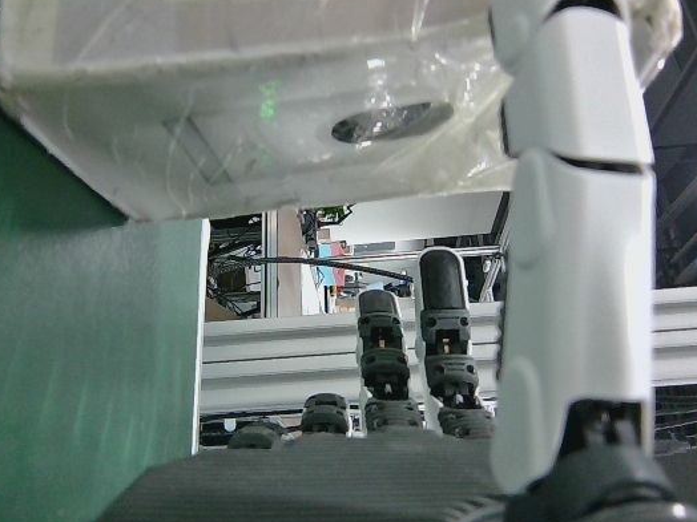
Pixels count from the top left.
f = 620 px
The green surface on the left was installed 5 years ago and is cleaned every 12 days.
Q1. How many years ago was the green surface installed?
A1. The green surface was installed 5 years ago.

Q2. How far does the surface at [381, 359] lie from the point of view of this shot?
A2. 8.8 inches

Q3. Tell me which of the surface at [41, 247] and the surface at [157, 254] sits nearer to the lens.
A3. The surface at [41, 247]

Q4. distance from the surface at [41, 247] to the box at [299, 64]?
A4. 3.3 inches

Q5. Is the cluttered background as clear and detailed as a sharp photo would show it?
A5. No, the background is grainy and lacks fine detail.

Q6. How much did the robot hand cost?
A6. Can't tell its price from the photo.

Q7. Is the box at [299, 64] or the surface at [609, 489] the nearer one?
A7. The surface at [609, 489]

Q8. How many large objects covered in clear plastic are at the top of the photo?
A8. There is one large object covered in clear plastic.

